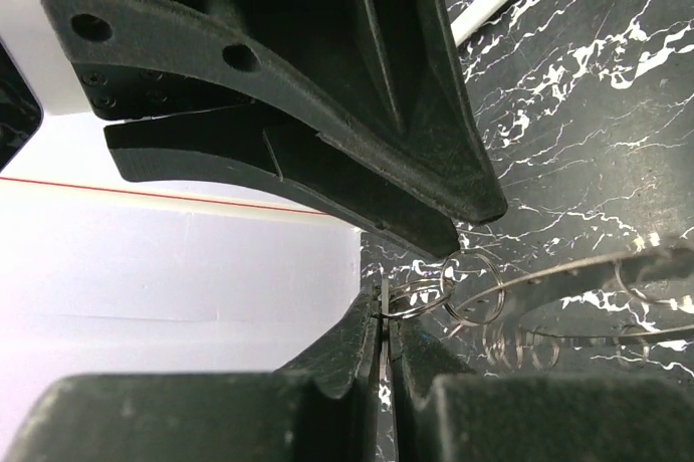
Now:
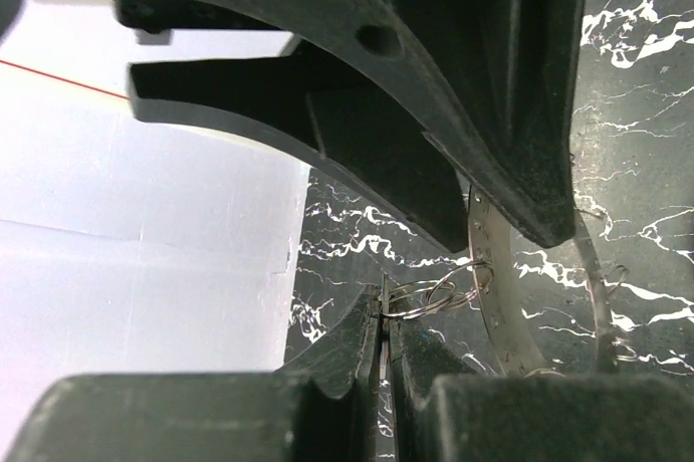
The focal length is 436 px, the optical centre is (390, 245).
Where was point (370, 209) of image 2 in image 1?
[416, 262]
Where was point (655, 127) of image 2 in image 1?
[666, 138]
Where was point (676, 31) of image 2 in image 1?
[667, 44]
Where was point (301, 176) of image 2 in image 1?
[354, 241]
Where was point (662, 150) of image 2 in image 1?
[677, 159]
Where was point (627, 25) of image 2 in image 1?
[619, 49]
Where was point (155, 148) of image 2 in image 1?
[222, 236]
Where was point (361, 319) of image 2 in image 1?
on the gripper
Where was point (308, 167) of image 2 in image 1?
[359, 231]
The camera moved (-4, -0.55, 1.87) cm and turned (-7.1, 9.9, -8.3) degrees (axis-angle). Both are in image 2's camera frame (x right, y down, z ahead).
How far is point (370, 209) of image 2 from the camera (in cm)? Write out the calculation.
Match in image 1: (416, 262)
Lens distortion: small
With the camera's turn undone = (416, 262) rotated by (7.1, -9.9, 8.3) degrees = (342, 206)
Disparity in x = 342 − 370 = -28 px
Pixels from centre = 342 − 390 = -48 px
Depth = (focal length × move right − pixels from centre × move ahead) / disparity = (436 × (-4) − (-48) × 1.87) / (-28) = (-1744 − (-89.76)) / (-28) = -1654.24 / (-28) = 59.1 cm
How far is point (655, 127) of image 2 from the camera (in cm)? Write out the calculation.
Match in image 1: (666, 138)
Lens distortion: small
With the camera's turn undone = (666, 138) rotated by (7.1, -9.9, 8.3) degrees = (592, 125)
Disparity in x = 592 − 655 = -63 px
Pixels from centre = 592 − 390 = 202 px
Depth = (focal length × move right − pixels from centre × move ahead) / disparity = (436 × (-4) − 202 × 1.87) / (-63) = (-1744 − 377.74) / (-63) = -2121.74 / (-63) = 33.7 cm
